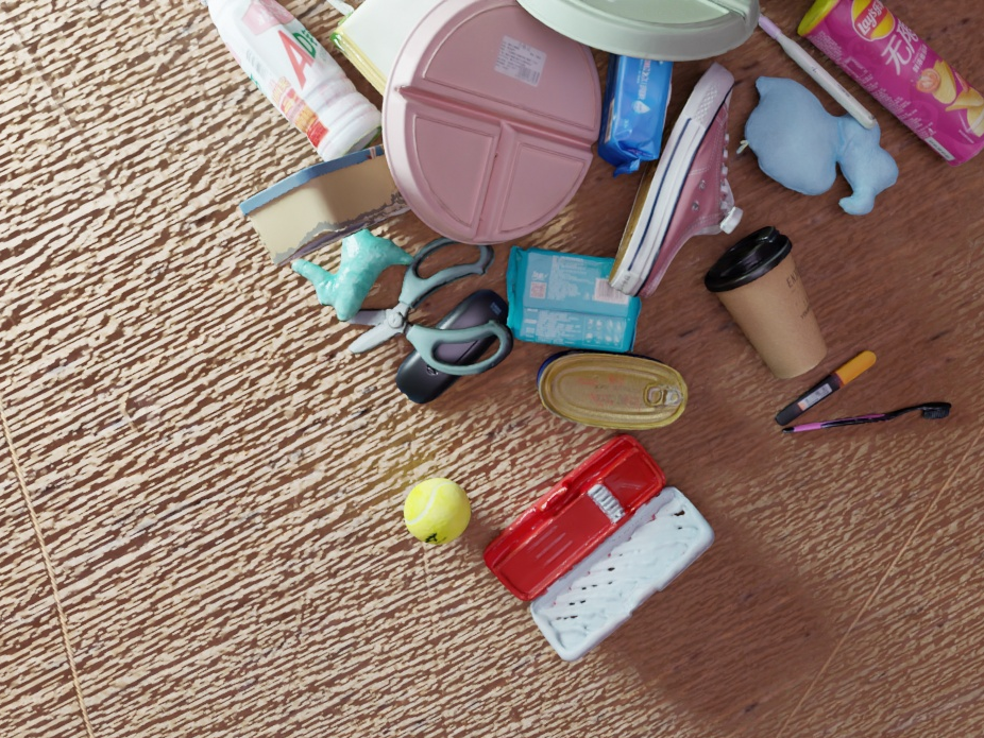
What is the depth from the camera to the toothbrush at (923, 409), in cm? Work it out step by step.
Edge pixels: (782, 428), (949, 411)
Real span across the view ≈ 17.9 cm
Span in the image = √((949 − 782)² + (428 − 411)²) = 168 px
Focal length ≈ 980 px
Depth = focal length × real span / span in the image = 980 × 17.9 / 168 = 104.4 cm
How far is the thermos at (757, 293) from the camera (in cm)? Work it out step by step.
Edge pixels: (732, 245), (822, 360)
Real span across the view ≈ 14.5 cm
Span in the image = √((822 − 732)² + (360 − 245)²) = 146 px
Depth = focal length × real span / span in the image = 980 × 14.5 / 146 = 97.3 cm
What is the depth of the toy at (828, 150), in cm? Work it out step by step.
Edge pixels: (754, 107), (893, 184)
Real span across the view ≈ 15.6 cm
Span in the image = √((893 − 754)² + (184 − 107)²) = 159 px
Depth = focal length × real span / span in the image = 980 × 15.6 / 159 = 96.2 cm
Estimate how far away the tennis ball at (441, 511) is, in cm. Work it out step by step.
Edge pixels: (402, 511), (471, 511)
Real span across the view ≈ 6.8 cm
Span in the image = 471 − 402 = 69 px
Depth = focal length × real span / span in the image = 980 × 6.8 / 69 = 96.6 cm
